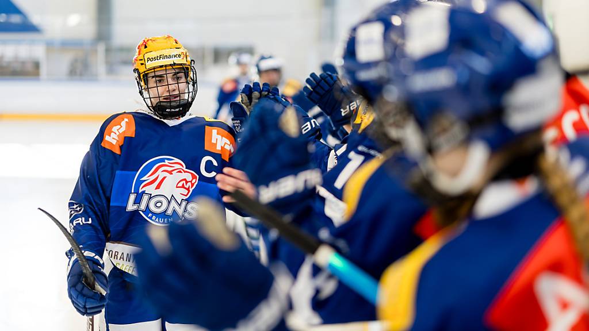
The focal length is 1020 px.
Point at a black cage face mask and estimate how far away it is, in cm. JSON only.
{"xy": [169, 90], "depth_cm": 425.9}
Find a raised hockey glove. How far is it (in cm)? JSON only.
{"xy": [207, 277], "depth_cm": 200.3}
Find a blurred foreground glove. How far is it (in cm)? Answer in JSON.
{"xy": [279, 155], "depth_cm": 244.1}
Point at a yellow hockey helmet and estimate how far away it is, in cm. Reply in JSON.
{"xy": [161, 61], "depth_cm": 423.3}
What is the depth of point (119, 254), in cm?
413.4
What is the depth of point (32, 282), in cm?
580.7
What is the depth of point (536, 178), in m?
1.989
